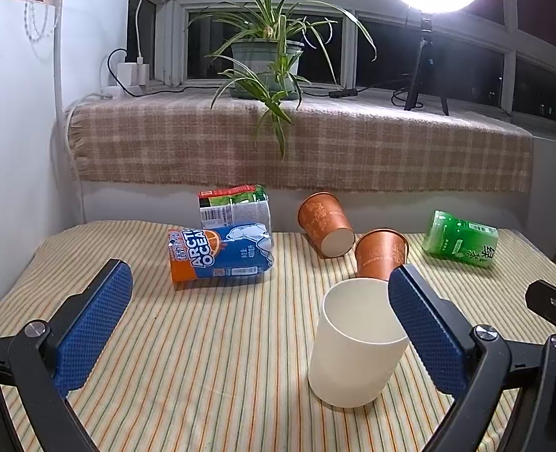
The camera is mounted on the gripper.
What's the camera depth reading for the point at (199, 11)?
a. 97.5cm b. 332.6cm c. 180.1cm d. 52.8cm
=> a.
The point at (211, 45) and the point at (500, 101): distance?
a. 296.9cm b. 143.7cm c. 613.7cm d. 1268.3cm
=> b.
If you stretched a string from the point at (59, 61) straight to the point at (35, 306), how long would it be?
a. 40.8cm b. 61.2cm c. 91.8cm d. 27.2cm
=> a.
